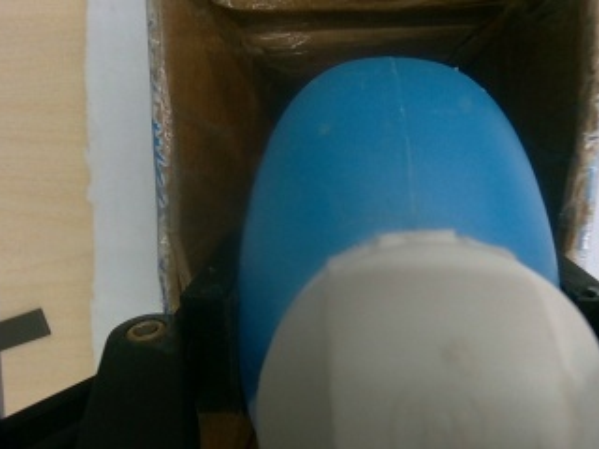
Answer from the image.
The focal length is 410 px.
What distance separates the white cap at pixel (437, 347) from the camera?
Around 57 millimetres.
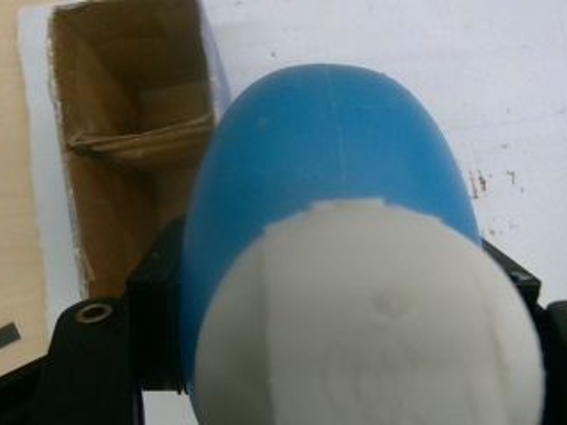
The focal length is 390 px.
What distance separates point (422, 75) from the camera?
Around 423 millimetres.
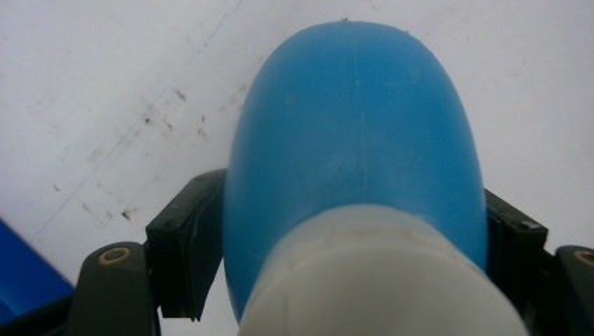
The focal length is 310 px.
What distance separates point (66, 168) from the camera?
Around 230 millimetres.
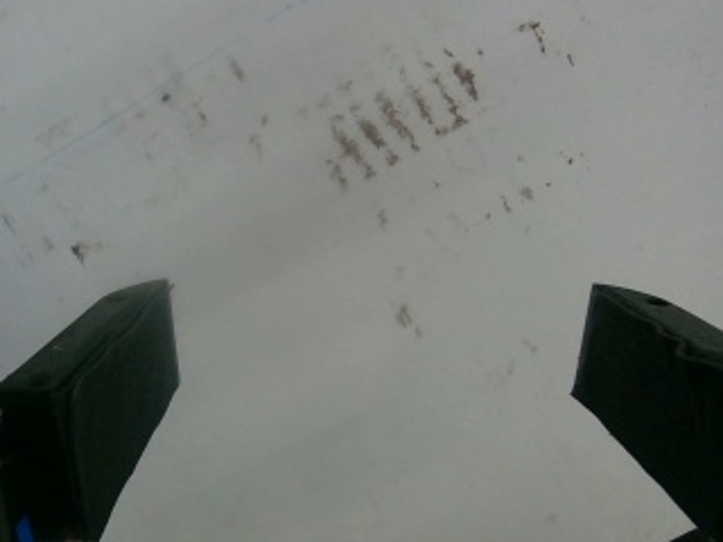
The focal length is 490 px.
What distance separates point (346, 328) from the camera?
Around 218 millimetres.
